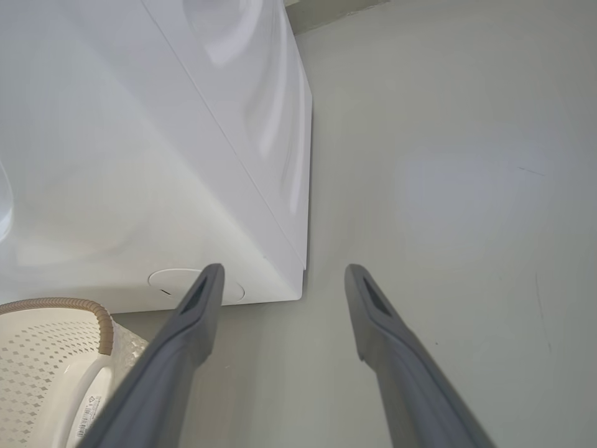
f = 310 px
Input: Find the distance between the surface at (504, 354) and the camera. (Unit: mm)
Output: About 287 millimeters from the camera.
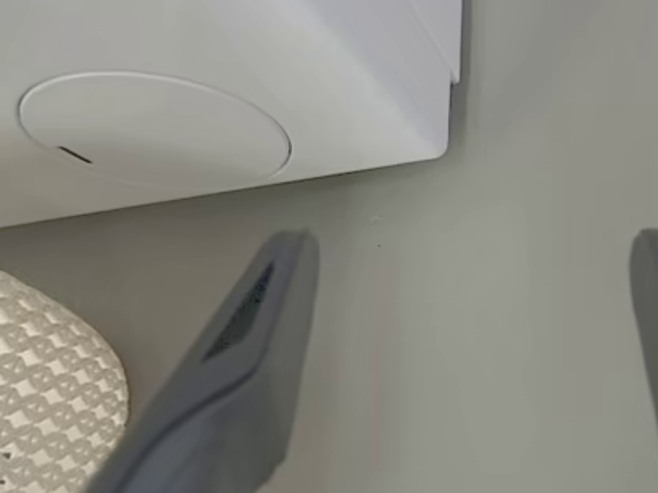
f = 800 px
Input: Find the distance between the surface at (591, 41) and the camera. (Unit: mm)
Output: About 341 millimeters from the camera.
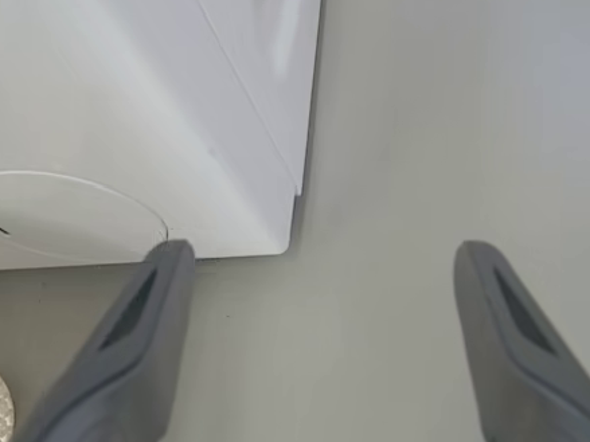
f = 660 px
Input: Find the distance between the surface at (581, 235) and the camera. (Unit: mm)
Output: About 347 millimeters from the camera.
